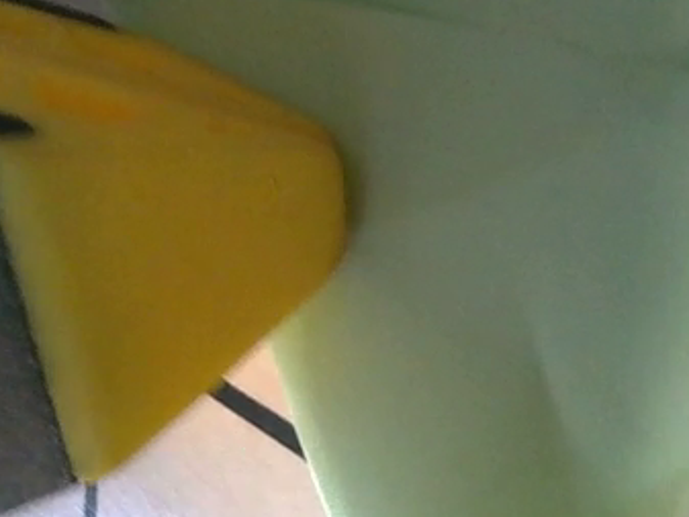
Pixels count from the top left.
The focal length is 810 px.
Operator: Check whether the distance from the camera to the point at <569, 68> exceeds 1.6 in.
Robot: Yes
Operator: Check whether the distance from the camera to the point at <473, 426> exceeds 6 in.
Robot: No
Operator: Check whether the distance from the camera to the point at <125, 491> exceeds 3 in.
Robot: Yes
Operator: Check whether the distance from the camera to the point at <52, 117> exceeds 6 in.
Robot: No
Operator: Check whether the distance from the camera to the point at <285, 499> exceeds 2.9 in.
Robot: Yes
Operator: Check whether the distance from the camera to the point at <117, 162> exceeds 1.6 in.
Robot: Yes
